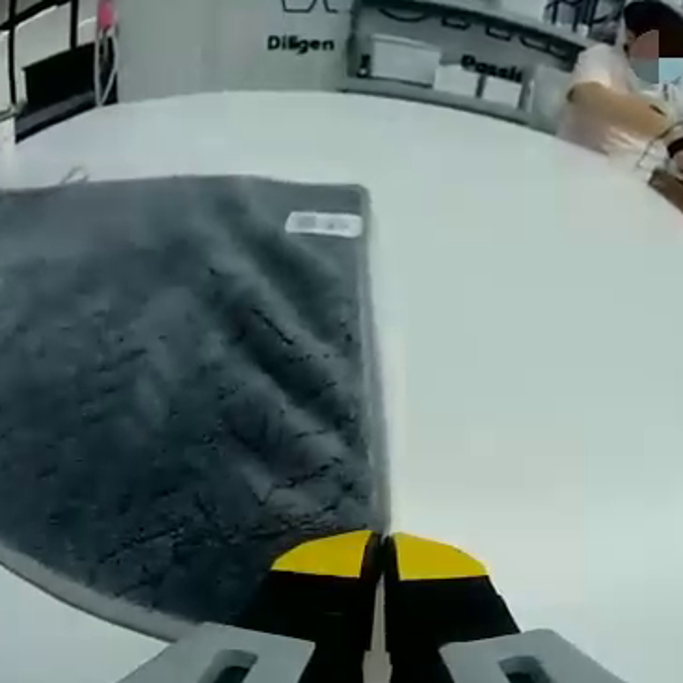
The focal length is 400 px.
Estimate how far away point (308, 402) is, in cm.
15.6
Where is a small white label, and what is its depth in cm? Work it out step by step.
Pixel: (302, 224)
Edge pixels: (287, 221), (361, 227)
Apparent size = √((361 − 287)² + (227 − 221)²) = 74 px
Physical size ≈ 5.3 cm
Depth = focal length × physical size / apparent size = 400 × 5.3 / 74 = 28.6 cm
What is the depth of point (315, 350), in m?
0.177
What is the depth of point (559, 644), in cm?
5.2
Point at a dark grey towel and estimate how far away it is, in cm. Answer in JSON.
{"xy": [116, 374], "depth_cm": 15.2}
